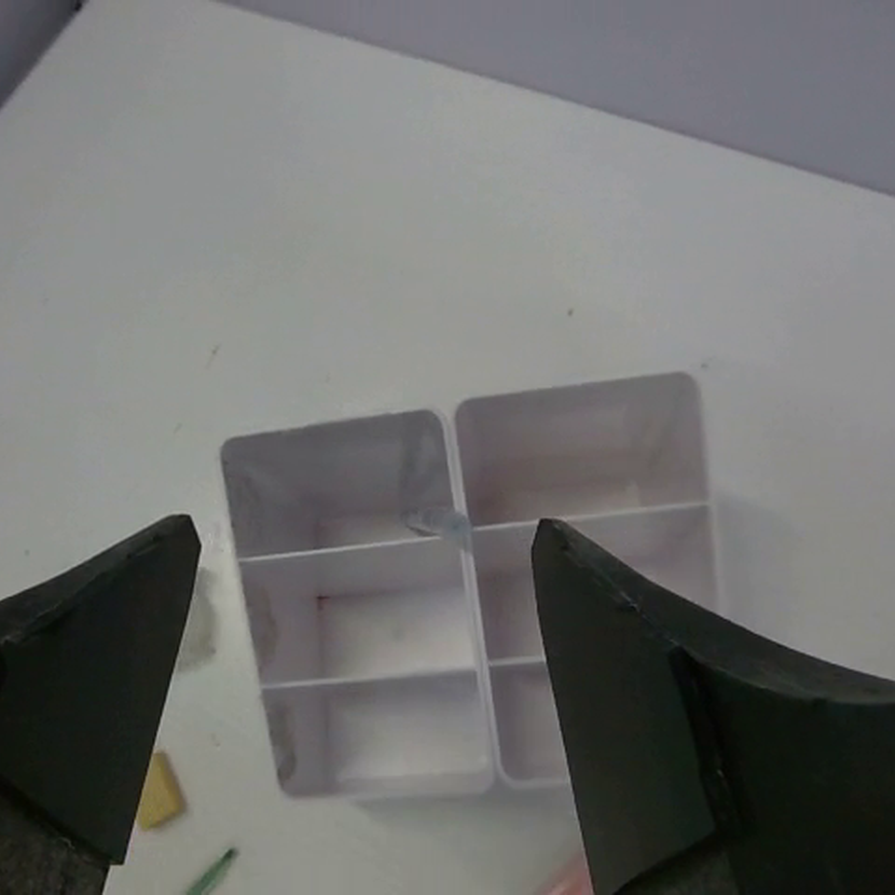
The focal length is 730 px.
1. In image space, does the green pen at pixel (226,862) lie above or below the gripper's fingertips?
Below.
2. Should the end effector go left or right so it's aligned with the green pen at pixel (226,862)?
Left.
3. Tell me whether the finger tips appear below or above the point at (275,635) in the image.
Above.
